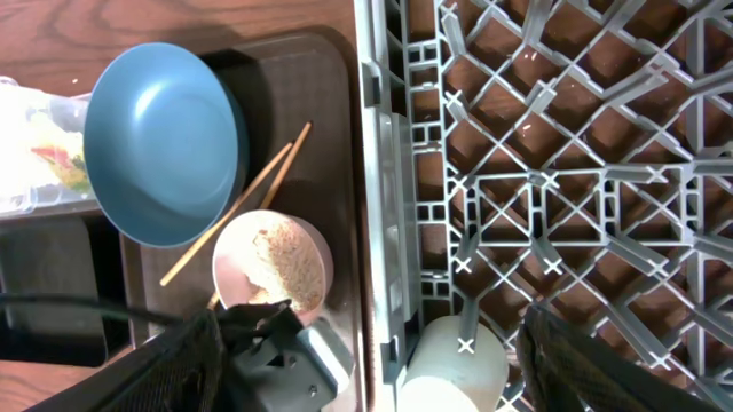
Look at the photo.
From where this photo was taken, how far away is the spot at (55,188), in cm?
Approx. 37.7 cm

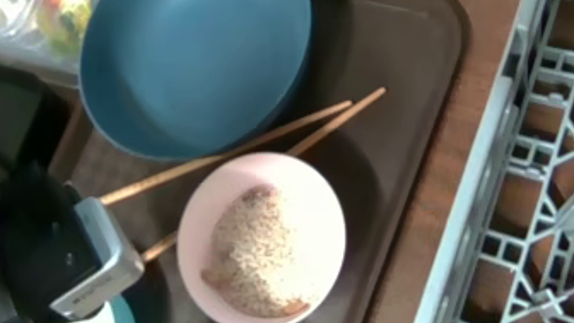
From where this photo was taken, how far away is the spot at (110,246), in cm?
Approx. 25.0 cm

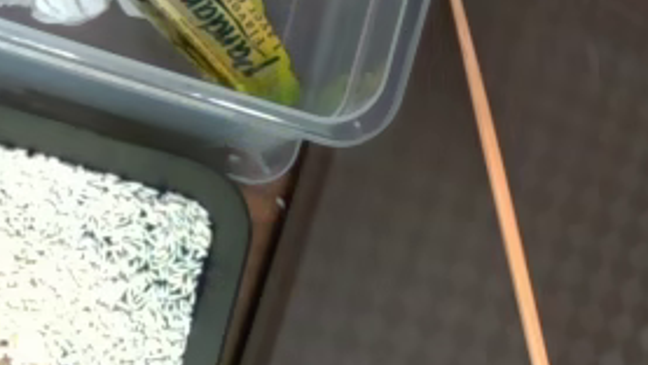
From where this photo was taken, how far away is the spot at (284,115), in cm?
Approx. 22.2 cm

